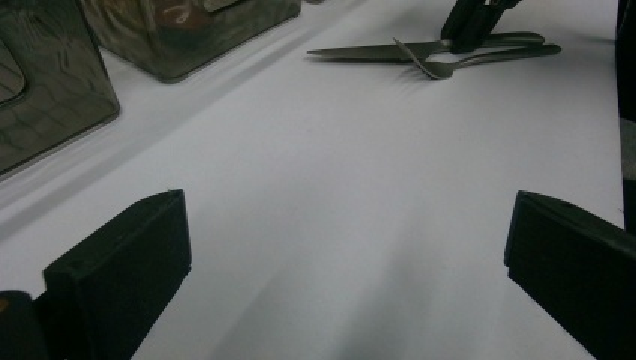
point (296, 159) depth from viewpoint = 7.0 in
depth to point (18, 78) = 5.2 in
point (333, 66) depth (from camera) = 9.4 in
line length point (213, 236) to point (18, 78) = 4.0 in
